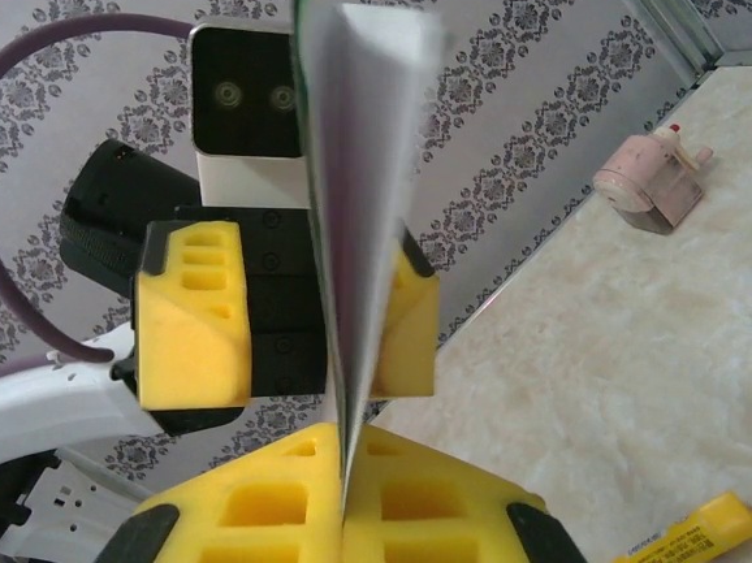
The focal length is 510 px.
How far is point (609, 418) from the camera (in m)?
0.441
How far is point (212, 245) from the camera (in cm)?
14.7
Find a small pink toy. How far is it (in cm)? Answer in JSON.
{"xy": [649, 185], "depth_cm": 48.8}
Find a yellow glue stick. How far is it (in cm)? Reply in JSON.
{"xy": [718, 527], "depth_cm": 31.3}
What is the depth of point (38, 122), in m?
0.614
